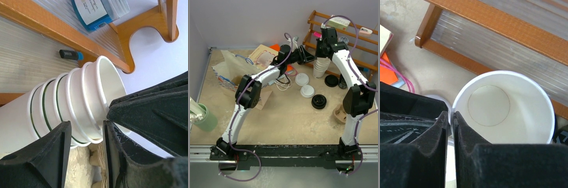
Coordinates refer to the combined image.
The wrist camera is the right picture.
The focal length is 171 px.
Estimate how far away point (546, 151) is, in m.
0.033
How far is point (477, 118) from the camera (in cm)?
22.0
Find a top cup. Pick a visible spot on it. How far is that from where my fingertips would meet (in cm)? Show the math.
Where the fingertips would meet: at (450, 114), depth ~ 15.0 cm
Top cup: at (504, 109), depth ~ 21.3 cm
Ahead = object depth - fingertip depth = 21.3 - 15.0 = 6.3 cm
Right of the fingertips ~ 6.7 cm
Down from the fingertips ~ 0.1 cm
Distance = sqrt(ahead**2 + right**2 + down**2) = sqrt(6.3**2 + 6.7**2 + 0.1**2) = 9.2 cm
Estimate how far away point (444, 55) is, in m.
0.312
